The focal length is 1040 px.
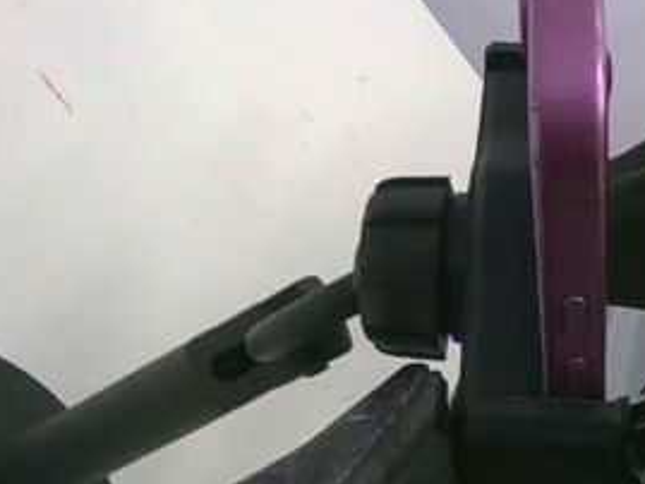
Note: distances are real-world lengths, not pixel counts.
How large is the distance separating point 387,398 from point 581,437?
2.5 centimetres

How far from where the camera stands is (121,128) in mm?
425

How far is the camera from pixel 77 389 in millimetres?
358

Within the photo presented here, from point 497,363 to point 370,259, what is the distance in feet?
0.084

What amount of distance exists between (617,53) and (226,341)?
1.749ft

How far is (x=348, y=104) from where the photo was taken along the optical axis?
550 mm

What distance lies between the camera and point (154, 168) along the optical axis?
16.83 inches

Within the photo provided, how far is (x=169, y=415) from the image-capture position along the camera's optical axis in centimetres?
22.3

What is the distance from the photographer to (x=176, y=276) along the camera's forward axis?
410 millimetres

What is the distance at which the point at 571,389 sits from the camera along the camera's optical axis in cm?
13.0

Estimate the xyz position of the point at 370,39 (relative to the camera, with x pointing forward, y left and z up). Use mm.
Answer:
(593, -29, 112)

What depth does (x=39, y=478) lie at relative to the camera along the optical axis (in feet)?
0.823

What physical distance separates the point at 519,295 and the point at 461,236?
0.015 m

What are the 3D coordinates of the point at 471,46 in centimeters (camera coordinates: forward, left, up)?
(70.4, -10.0, 13.2)

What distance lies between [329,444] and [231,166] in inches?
13.91

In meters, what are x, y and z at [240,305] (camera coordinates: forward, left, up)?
(0.426, 0.029, -0.025)

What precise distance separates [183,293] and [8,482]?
0.158 metres

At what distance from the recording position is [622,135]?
2.299 feet
